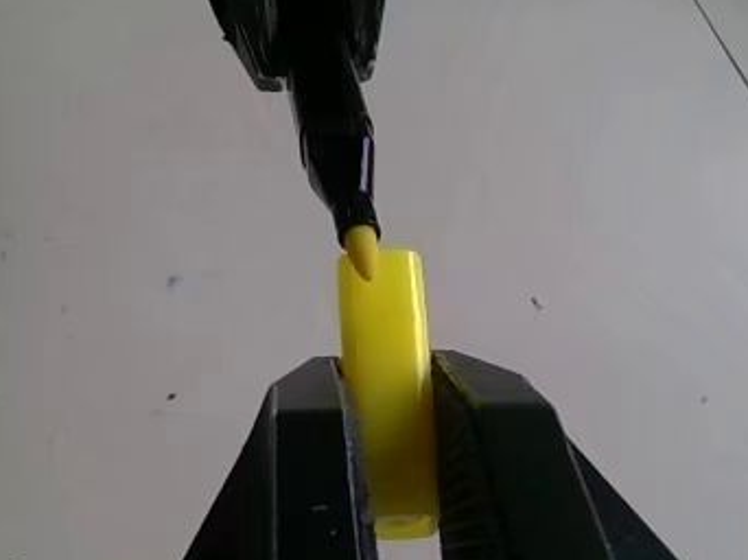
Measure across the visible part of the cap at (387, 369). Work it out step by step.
Real size ≈ 3.2 cm
Endpoints: (380, 250), (397, 538)
Size in pixels = √((397 − 380)² + (538 − 250)²) = 289 px
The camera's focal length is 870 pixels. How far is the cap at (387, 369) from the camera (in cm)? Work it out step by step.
Distance from the camera = focal length × real size / size in pixels = 870 × 3.2 / 289 = 9.6 cm
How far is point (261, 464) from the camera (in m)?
0.073
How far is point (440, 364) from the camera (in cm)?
9.1
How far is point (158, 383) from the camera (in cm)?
21.5
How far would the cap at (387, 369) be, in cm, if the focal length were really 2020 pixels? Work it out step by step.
Distance from the camera = focal length × real size / size in pixels = 2020 × 3.2 / 289 = 22.4 cm
